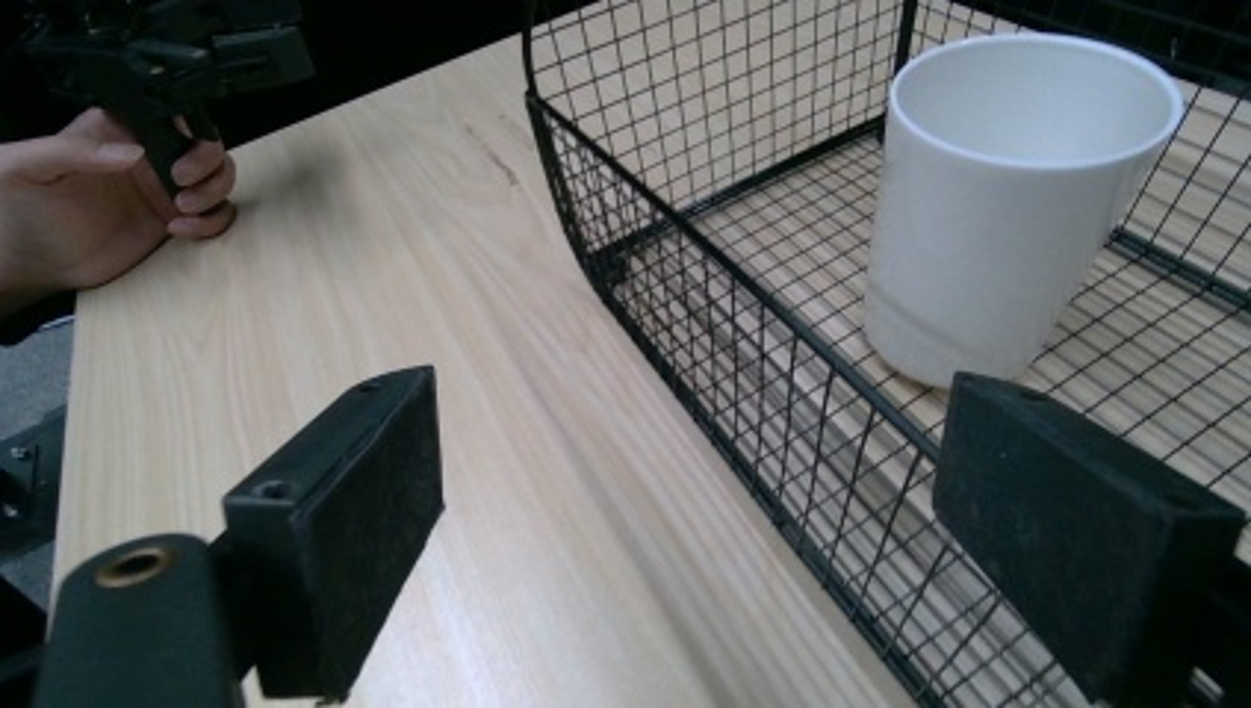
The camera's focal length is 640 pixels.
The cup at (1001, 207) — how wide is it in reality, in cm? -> 7.3
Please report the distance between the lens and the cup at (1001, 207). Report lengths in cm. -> 17.4
